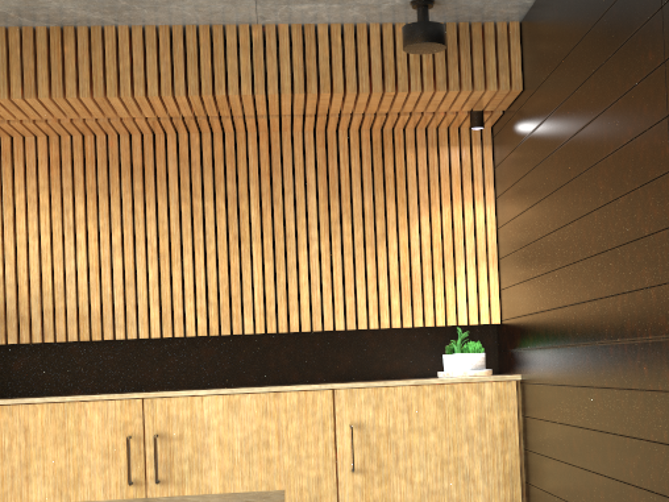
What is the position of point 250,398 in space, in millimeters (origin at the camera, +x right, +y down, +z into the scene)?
(-540, 958, 7597)

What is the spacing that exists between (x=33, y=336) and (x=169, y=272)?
1.01 m

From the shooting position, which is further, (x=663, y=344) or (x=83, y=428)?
(x=83, y=428)

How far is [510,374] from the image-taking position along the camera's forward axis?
8018 millimetres

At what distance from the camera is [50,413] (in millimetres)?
7536

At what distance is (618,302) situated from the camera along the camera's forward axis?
5.36 meters

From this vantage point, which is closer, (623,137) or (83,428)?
(623,137)

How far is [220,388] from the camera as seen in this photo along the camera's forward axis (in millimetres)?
8203

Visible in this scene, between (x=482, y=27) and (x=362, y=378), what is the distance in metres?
2.65

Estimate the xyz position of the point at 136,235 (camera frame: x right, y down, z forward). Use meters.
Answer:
(-1.37, -0.10, 8.28)

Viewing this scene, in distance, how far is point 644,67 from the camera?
16.0 feet

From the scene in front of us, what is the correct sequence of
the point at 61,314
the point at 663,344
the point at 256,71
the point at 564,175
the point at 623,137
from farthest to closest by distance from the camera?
the point at 61,314
the point at 256,71
the point at 564,175
the point at 623,137
the point at 663,344

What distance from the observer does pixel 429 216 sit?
28.1ft

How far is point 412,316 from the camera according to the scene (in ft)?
27.9

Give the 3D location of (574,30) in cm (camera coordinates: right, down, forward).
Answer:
(124, -114, 604)

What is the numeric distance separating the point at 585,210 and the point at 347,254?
2705 millimetres

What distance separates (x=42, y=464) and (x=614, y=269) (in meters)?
3.99

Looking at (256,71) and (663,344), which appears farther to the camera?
(256,71)

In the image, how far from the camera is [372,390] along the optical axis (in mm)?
7632

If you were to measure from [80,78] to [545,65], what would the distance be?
9.10 ft

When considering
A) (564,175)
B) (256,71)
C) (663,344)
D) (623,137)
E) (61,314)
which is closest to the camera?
(663,344)

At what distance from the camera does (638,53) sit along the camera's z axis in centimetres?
497

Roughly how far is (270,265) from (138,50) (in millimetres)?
1819
